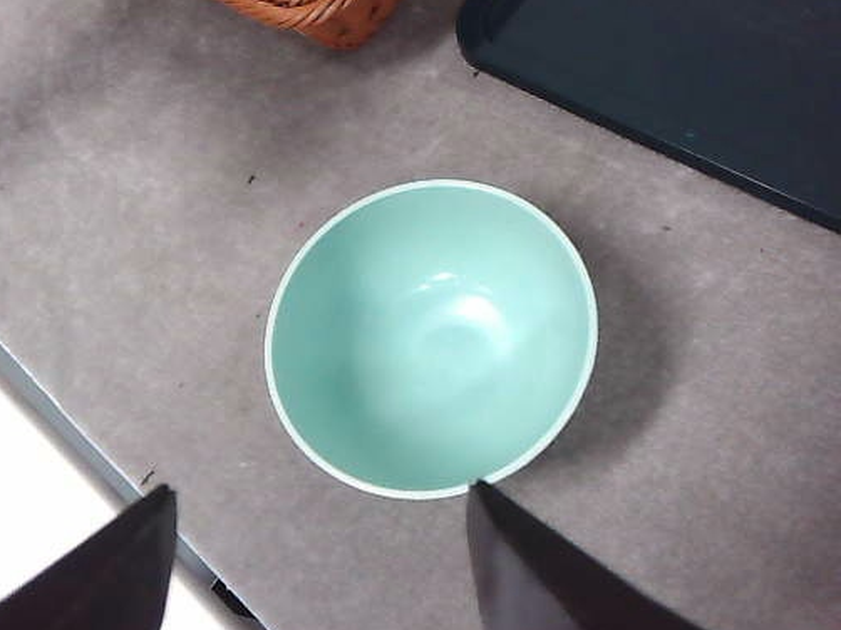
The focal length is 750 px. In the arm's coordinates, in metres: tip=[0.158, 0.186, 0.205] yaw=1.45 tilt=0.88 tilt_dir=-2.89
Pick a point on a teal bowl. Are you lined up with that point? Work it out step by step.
Teal bowl: pixel (431, 337)
Where the gripper would land if it went straight down: (520, 604)
Error right in the image: about -0.024 m
Error up in the image: about 0.103 m
Image right, in the arm's axes = (cos(yaw), sin(yaw)) = (cos(1.45), sin(1.45)) = (0.121, 0.993)
Image up, in the arm's axes = (-sin(yaw), cos(yaw)) = (-0.993, 0.121)
Move = error right * image right + error up * image up = -0.024 * (0.121, 0.993) + 0.103 * (-0.993, 0.121) = (-0.105, -0.011) m
Goal = tip + move = (0.158, 0.186) + (-0.105, -0.011) = (0.053, 0.175) m
Distance to move = sqrt((-0.105)^2 + (-0.011)^2) = 0.106 m
Lined up (within 0.02 m)? 0.106 >= 0.02, so no
